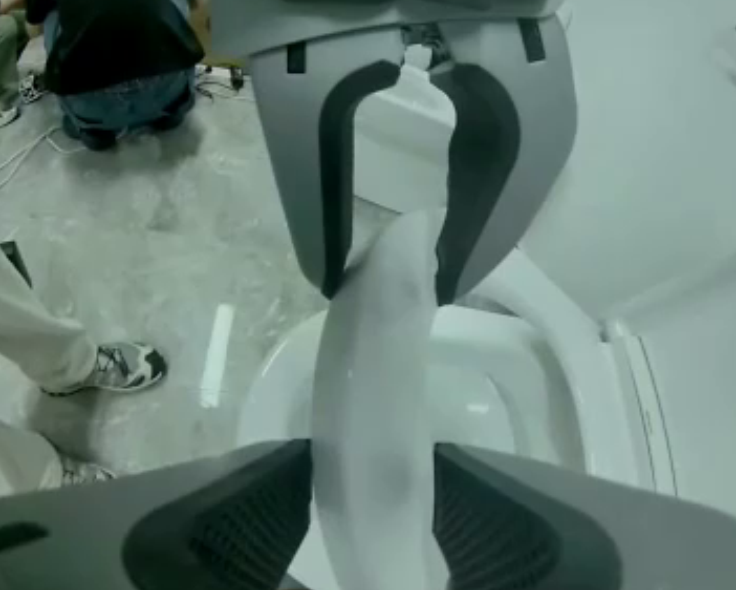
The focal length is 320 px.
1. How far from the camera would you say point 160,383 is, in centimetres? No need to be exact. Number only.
62
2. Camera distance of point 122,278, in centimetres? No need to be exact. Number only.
68
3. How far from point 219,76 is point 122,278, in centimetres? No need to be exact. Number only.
109
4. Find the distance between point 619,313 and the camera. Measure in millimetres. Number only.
424
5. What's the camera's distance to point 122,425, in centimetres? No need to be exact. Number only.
56
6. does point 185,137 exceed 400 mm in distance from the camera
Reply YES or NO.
YES
